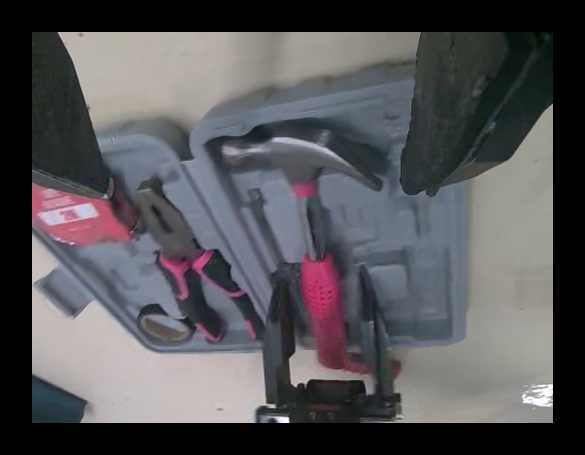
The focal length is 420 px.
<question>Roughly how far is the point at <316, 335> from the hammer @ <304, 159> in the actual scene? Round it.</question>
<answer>about 13 centimetres</answer>
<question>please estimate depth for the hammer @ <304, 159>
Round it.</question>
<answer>about 19 centimetres</answer>
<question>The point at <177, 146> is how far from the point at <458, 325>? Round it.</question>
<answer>about 20 centimetres</answer>
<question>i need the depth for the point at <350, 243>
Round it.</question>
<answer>about 24 centimetres</answer>
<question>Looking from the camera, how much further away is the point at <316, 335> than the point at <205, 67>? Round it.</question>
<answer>about 9 centimetres</answer>
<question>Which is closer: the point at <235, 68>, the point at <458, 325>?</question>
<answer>the point at <235, 68></answer>
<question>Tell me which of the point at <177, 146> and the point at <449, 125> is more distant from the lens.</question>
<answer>the point at <177, 146></answer>
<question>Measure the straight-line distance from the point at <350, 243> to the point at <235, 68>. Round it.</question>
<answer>about 11 centimetres</answer>
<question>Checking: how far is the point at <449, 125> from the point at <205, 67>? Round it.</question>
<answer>about 14 centimetres</answer>
